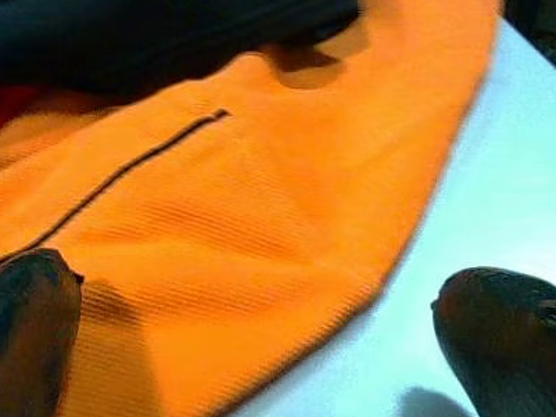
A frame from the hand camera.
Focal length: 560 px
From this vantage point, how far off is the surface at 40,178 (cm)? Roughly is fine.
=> Approximately 14 cm.
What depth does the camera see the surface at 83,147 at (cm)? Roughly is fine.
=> Close to 14 cm.
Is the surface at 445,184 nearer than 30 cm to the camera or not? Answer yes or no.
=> Yes.
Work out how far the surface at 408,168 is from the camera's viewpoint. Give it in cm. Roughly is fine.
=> Roughly 15 cm.
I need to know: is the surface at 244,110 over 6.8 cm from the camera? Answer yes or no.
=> Yes.
